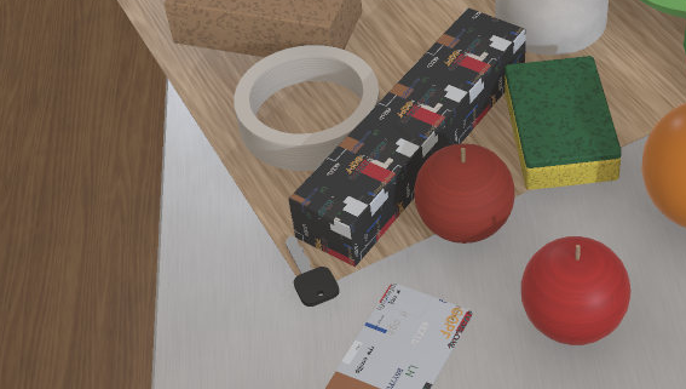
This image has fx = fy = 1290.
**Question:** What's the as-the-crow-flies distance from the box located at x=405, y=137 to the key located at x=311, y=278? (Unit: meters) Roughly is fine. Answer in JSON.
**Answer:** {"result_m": 0.11}

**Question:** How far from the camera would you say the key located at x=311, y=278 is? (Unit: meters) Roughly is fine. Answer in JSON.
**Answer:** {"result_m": 0.78}

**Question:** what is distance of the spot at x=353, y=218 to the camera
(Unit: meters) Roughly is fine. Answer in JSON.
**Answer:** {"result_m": 0.76}

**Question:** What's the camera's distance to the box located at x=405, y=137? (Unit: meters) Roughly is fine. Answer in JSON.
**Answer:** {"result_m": 0.80}

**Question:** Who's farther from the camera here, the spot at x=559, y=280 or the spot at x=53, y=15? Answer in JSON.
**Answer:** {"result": "spot at x=53, y=15"}

